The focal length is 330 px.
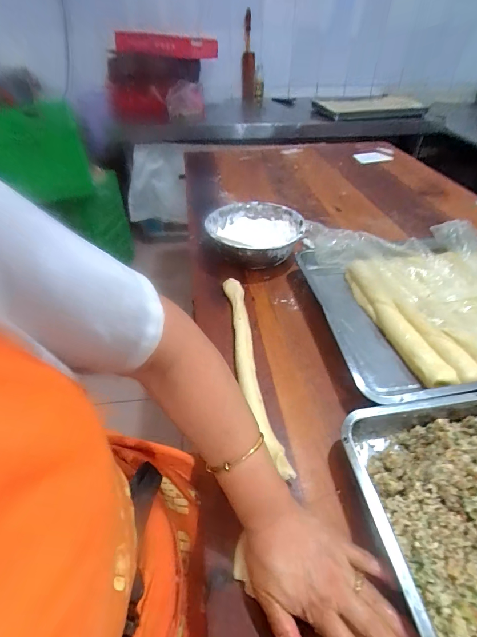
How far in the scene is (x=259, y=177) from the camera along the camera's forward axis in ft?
4.273

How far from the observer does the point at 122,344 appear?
24.9 cm

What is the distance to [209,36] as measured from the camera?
1.899 m

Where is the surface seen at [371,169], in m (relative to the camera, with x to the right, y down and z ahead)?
(0.560, -0.628, 1.357)

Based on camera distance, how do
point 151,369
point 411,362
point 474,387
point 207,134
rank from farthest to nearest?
point 207,134
point 411,362
point 474,387
point 151,369

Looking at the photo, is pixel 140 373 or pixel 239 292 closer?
pixel 140 373

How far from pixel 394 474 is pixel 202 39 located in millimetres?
2465

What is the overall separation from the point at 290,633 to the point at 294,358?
34.0cm

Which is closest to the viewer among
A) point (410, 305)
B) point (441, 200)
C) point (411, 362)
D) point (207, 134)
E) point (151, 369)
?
point (151, 369)

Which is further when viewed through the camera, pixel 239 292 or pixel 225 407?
pixel 239 292

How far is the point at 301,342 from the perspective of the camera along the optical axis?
1.899 feet

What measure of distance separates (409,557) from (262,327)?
1.263 feet

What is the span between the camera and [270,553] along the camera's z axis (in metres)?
0.308

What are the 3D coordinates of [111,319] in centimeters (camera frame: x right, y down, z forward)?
(-9.1, 0.0, 23.7)

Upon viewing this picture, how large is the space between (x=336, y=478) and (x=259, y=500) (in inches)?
5.01

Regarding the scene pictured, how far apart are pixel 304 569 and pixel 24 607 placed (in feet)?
0.829

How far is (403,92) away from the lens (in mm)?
2228

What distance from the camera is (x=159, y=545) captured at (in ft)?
1.077

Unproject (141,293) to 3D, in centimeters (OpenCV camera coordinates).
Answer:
(-7.9, -2.0, 26.7)

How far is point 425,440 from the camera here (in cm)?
41.7

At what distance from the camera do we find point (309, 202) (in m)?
1.080

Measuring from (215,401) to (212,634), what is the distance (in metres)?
0.217

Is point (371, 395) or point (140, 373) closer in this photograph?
point (140, 373)
